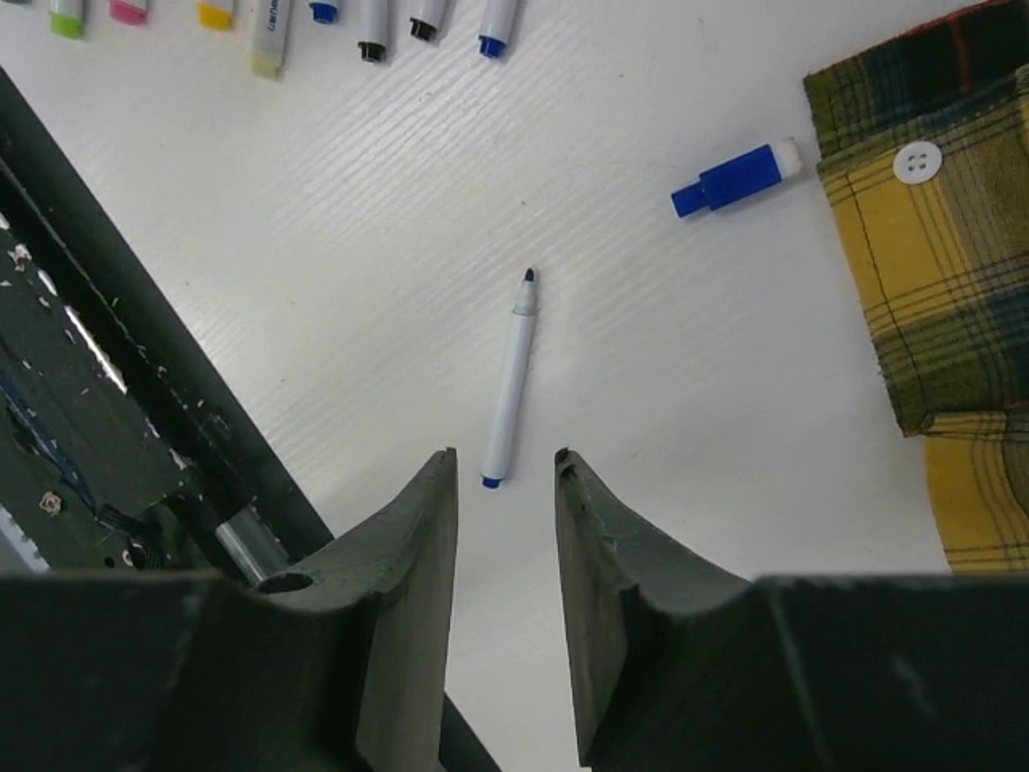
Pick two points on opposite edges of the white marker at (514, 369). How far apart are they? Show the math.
Actual span ≈ 8.8 cm
Endpoints: (491, 488), (533, 272)
Span in the image = √((533 - 491)² + (488 - 272)²) = 220 px
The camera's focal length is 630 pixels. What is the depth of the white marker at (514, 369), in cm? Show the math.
Distance from the camera = focal length · actual span / span in the image = 630 · 8.8 / 220 = 25.2 cm
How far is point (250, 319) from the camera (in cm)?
26.7
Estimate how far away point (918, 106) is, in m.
0.185
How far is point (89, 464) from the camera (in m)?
0.304
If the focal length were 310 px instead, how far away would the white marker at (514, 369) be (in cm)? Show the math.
Distance from the camera = focal length · actual span / span in the image = 310 · 8.8 / 220 = 12.4 cm
